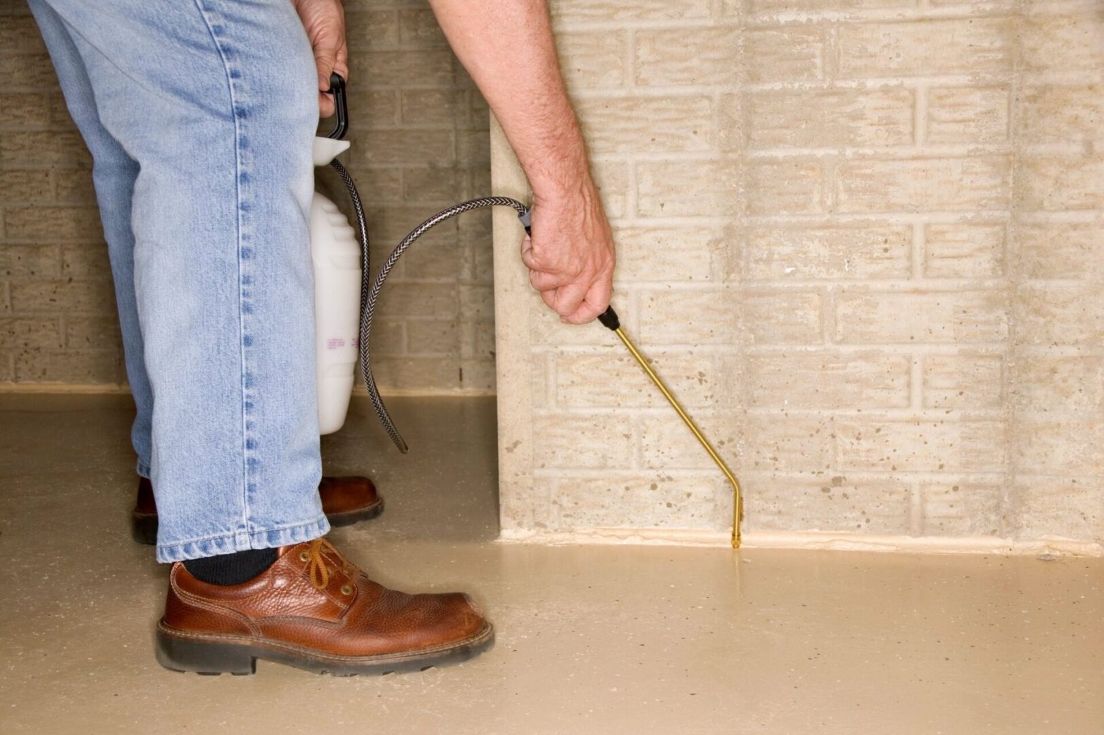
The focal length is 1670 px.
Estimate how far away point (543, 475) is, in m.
1.902
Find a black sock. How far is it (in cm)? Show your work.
Pixel: (231, 566)
Opposite edges: (188, 573), (275, 559)
Apparent span = sqrt((275 - 188)**2 + (573 - 559)**2) = 88 px
Real span ~ 8.0 cm
Depth = focal length * real span / apparent span = 1670 * 8.0 / 88 = 151.8 cm
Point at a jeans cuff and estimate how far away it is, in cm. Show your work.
Pixel: (243, 540)
Opposite edges: (157, 556), (329, 527)
Apparent span = sqrt((329 - 157)**2 + (556 - 527)**2) = 174 px
Real span ~ 15.3 cm
Depth = focal length * real span / apparent span = 1670 * 15.3 / 174 = 146.8 cm
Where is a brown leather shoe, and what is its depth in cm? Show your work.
Pixel: (313, 621)
Opposite edges: (164, 618), (492, 628)
Apparent span = sqrt((492 - 164)**2 + (628 - 618)**2) = 328 px
Real span ~ 29.8 cm
Depth = focal length * real span / apparent span = 1670 * 29.8 / 328 = 151.7 cm
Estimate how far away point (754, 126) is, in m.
1.809
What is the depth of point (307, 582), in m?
1.511
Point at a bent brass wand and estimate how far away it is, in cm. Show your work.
Pixel: (694, 428)
Opposite edges: (607, 308), (737, 547)
Apparent span = sqrt((737 - 607)**2 + (547 - 308)**2) = 272 px
Real span ~ 29.3 cm
Depth = focal length * real span / apparent span = 1670 * 29.3 / 272 = 179.9 cm
